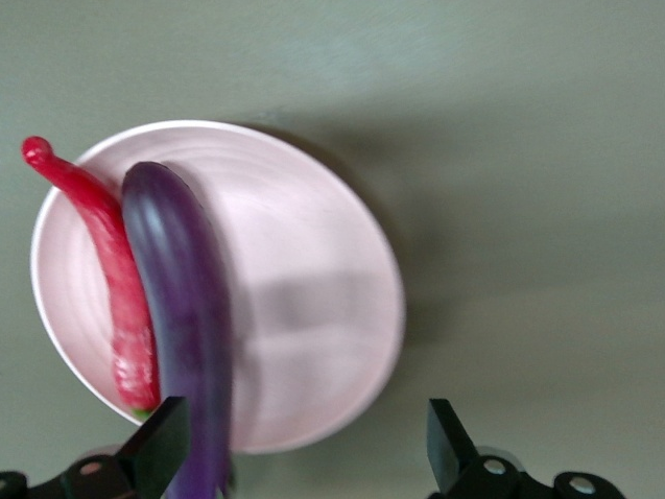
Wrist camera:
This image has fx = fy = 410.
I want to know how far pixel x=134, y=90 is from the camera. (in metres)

0.205

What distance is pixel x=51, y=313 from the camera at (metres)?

0.225

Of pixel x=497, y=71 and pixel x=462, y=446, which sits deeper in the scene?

pixel x=497, y=71

